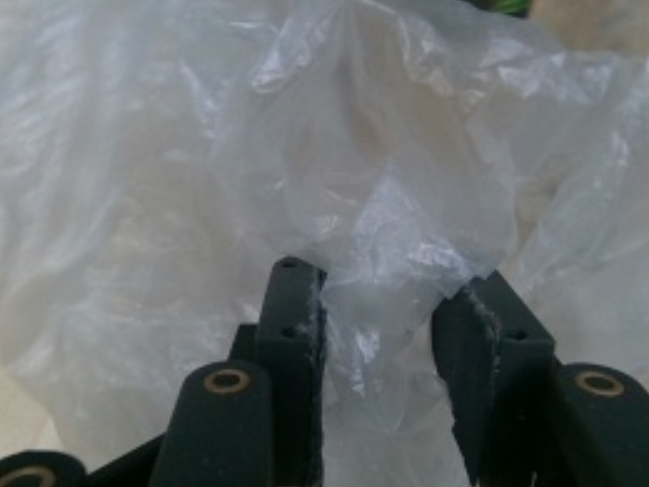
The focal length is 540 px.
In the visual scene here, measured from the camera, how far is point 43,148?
0.148 m

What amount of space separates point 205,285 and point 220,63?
0.227ft

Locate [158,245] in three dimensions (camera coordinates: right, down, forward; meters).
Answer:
(-0.038, 0.001, 0.126)

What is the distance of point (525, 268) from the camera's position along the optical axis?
0.114 meters

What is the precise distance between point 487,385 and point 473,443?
0.010m

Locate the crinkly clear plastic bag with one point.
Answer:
[178,188]

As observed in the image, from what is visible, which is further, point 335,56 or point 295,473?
point 335,56

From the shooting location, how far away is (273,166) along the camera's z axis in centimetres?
12.7

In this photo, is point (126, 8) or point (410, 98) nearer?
point (410, 98)

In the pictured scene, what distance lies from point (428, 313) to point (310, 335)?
0.030 metres

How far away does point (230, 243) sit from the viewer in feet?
0.412

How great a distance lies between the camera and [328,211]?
4.50 inches

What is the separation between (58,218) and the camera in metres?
0.133

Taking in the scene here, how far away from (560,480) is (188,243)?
0.298ft

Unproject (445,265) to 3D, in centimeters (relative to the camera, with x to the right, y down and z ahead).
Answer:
(2.2, 0.4, 9.8)

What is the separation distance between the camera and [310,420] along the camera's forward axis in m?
0.078

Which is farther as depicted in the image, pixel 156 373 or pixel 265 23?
pixel 265 23

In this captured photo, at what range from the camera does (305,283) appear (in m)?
0.093
